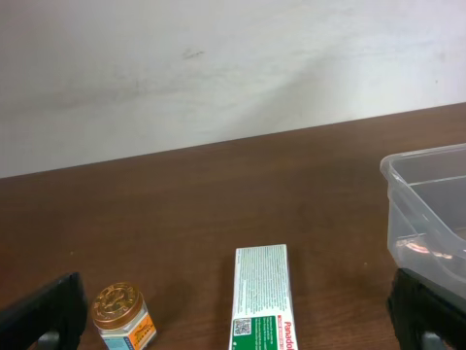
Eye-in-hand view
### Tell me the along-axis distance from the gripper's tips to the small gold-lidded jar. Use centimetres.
9.5 cm

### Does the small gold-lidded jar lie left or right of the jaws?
left

